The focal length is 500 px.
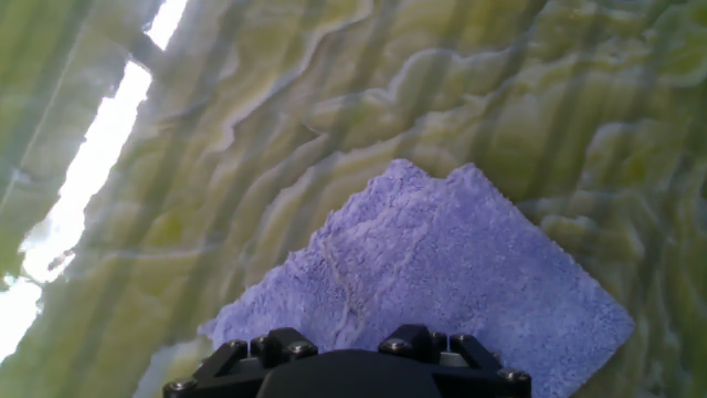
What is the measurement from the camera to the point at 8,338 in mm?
268

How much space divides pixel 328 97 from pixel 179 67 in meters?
0.086

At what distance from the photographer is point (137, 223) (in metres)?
0.278

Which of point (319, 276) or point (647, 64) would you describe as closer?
point (319, 276)

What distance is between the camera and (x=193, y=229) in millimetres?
280

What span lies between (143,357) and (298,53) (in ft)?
0.624

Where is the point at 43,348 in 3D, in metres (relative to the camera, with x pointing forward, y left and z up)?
(0.270, 0.169, -0.083)

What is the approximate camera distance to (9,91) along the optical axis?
27.7 centimetres

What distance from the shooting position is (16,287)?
0.271 meters

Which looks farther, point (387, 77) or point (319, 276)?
point (387, 77)

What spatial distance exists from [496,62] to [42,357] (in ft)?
0.997

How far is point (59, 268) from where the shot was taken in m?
0.273

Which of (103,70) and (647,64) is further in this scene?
(647,64)

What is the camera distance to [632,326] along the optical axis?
255 mm

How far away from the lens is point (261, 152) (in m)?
0.285

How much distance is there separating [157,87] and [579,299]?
0.254 metres

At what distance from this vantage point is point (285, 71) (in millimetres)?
289

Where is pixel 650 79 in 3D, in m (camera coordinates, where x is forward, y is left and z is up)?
(0.305, -0.178, 0.070)

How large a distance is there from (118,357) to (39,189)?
0.102 metres

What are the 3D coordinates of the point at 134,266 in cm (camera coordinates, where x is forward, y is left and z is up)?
(27.6, 12.3, -4.0)

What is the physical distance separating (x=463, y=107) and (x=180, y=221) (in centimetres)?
17.5
